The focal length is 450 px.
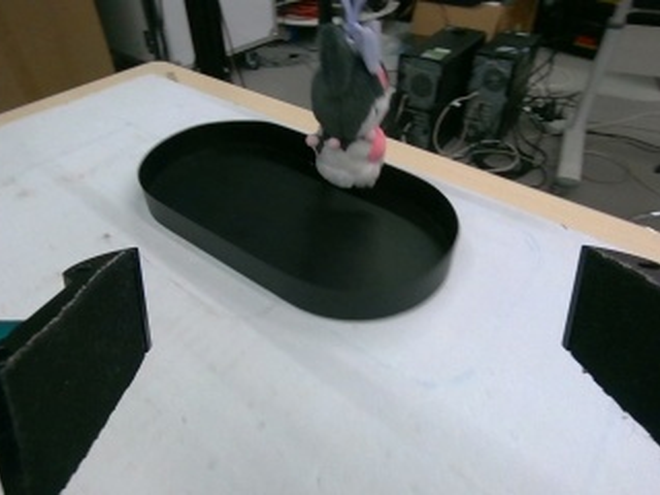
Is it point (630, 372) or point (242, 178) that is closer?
point (630, 372)

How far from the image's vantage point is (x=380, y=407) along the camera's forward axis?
25.8 centimetres

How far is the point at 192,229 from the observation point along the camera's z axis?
345 mm

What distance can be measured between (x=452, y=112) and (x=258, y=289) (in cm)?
154.4

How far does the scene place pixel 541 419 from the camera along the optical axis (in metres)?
0.253

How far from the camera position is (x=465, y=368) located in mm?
278

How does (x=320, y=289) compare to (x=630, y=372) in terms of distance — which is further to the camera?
(x=320, y=289)

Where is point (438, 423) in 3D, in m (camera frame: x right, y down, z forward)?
(0.060, 0.097, 0.251)

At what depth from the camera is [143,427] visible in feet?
0.808

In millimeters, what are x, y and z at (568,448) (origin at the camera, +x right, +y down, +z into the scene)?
(125, 106, 241)

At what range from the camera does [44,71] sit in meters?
1.704

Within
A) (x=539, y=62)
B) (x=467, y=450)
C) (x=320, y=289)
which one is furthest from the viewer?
(x=539, y=62)

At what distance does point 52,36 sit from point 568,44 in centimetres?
254.1

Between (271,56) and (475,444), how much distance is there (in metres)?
2.659

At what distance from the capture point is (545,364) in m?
0.280

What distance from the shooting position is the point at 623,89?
215.1cm

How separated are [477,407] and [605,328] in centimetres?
19.3

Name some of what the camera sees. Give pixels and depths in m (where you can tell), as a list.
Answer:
- plush toy (345, 106): 0.316 m
- tray (211, 232)
